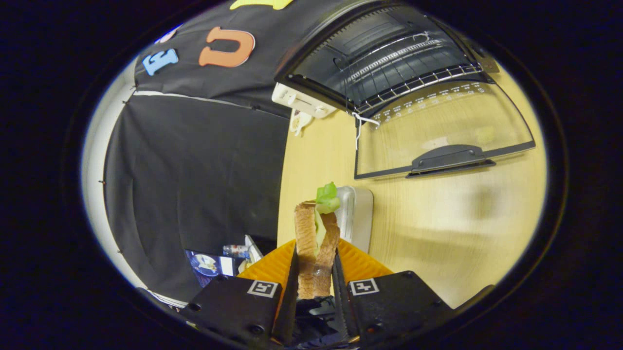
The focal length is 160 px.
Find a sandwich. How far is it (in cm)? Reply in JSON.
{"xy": [314, 253], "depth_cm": 10.4}
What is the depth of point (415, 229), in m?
0.167
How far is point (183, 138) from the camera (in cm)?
65.6
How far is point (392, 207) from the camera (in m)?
0.204
